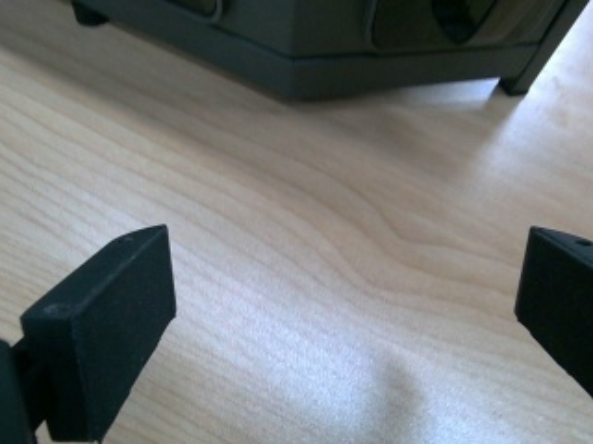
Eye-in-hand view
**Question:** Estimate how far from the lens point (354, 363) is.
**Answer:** About 12.7 cm from the camera.

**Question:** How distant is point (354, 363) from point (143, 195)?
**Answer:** It's about 10.0 cm.

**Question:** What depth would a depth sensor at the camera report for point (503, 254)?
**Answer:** Roughly 15.7 cm.

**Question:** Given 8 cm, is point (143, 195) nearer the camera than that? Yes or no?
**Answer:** no

